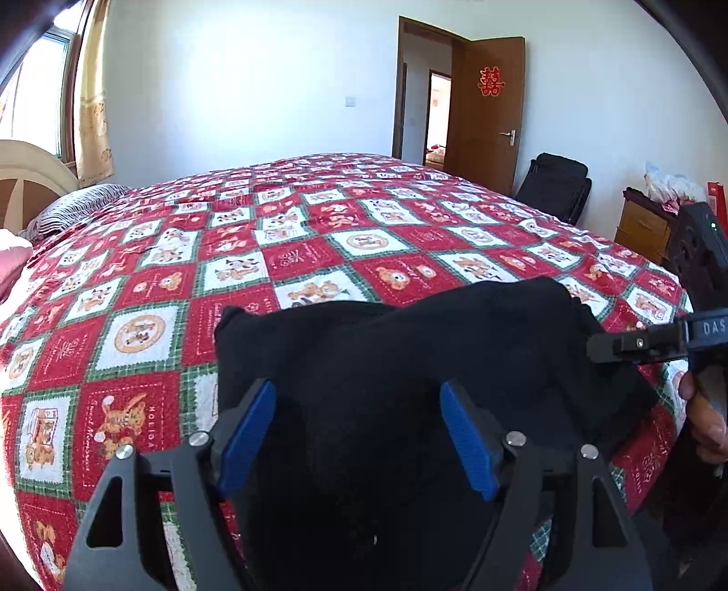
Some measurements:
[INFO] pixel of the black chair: <554, 186>
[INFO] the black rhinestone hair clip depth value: Black rhinestone hair clip not visible
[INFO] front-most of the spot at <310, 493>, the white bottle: Not in view
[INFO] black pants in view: True
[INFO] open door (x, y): <487, 105>
